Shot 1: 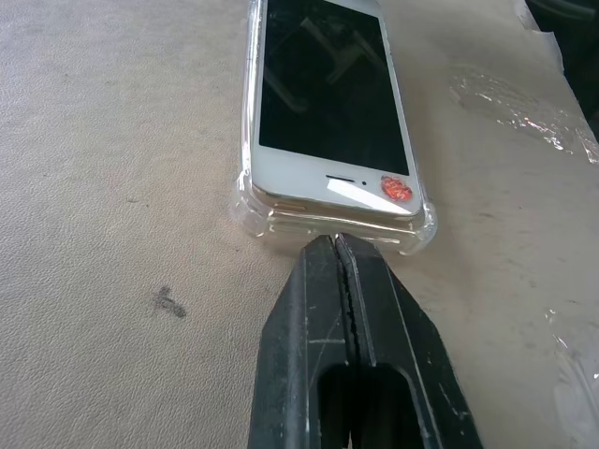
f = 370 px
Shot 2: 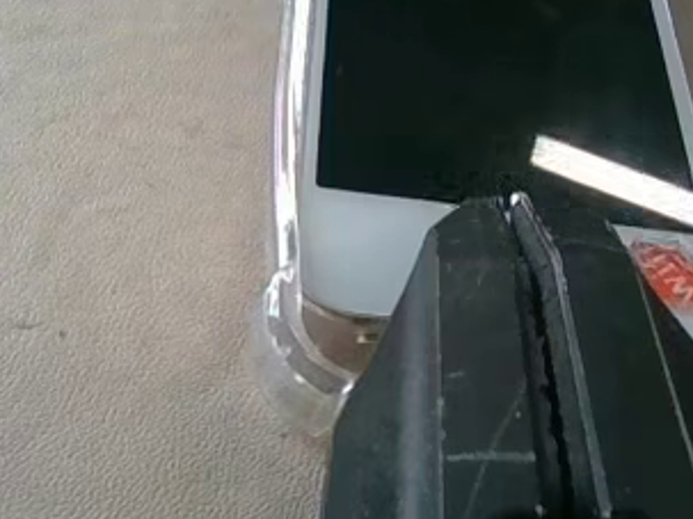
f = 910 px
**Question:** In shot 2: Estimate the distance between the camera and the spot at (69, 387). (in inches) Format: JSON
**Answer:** {"answer_in": 4.0}

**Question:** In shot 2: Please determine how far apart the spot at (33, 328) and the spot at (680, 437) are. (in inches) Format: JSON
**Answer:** {"answer_in": 2.8}

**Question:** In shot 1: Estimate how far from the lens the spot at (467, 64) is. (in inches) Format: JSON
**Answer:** {"answer_in": 8.2}

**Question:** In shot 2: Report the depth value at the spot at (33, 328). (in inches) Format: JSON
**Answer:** {"answer_in": 4.1}

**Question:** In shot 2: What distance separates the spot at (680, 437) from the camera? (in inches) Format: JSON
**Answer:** {"answer_in": 2.4}

